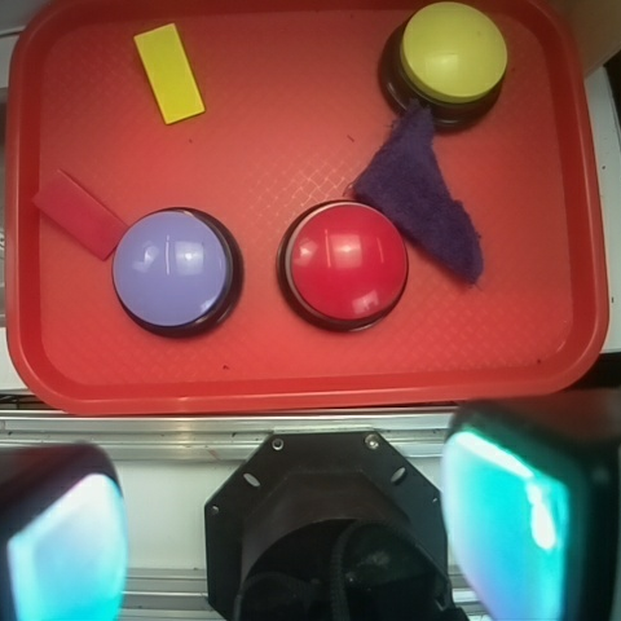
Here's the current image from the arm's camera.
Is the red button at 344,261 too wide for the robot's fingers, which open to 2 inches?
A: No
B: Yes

B

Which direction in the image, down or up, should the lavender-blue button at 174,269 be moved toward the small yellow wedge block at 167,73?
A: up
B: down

A

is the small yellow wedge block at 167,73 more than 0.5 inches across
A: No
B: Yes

B

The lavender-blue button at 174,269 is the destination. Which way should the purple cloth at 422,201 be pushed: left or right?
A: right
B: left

B

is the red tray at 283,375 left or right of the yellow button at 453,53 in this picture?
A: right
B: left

B

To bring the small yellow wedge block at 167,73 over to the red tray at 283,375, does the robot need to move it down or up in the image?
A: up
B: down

B

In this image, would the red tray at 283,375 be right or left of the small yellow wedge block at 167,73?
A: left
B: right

B

